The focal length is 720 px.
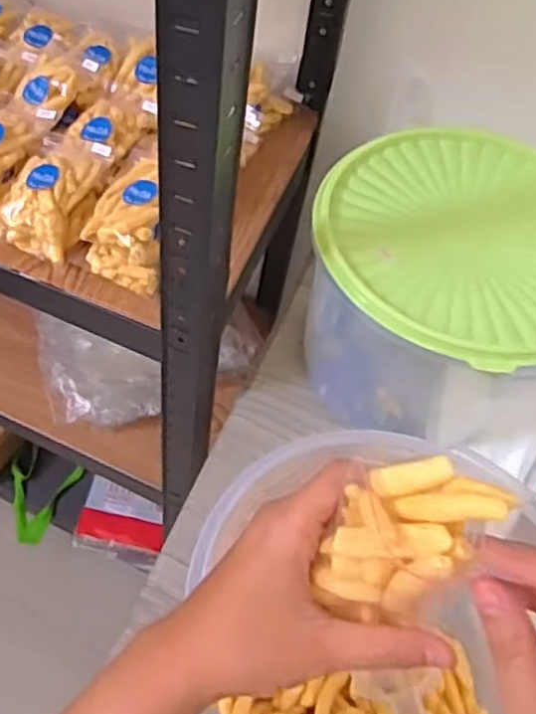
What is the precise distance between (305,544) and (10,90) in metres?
0.527

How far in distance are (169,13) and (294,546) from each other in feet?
0.816

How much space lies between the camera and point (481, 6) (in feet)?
2.073

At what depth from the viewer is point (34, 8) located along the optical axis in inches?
26.95

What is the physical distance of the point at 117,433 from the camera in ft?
2.956

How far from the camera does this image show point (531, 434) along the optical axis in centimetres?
65.0

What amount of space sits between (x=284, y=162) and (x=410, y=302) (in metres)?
0.241

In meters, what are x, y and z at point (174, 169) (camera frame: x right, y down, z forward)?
(-0.056, -0.111, 0.410)

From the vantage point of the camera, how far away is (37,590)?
3.951 feet

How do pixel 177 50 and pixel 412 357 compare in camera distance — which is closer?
pixel 177 50

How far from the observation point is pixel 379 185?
563 mm

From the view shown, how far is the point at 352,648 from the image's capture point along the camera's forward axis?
32.6 cm

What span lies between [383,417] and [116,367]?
0.379 m

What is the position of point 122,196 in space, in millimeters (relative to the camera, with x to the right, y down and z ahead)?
(-121, -134, 572)

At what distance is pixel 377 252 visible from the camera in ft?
1.732

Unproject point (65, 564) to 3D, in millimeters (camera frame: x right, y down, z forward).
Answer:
(-347, 342, 1219)

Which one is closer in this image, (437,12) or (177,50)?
(177,50)

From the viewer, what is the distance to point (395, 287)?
511 mm

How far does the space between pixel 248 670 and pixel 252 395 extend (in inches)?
13.55

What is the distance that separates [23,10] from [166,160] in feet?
1.466
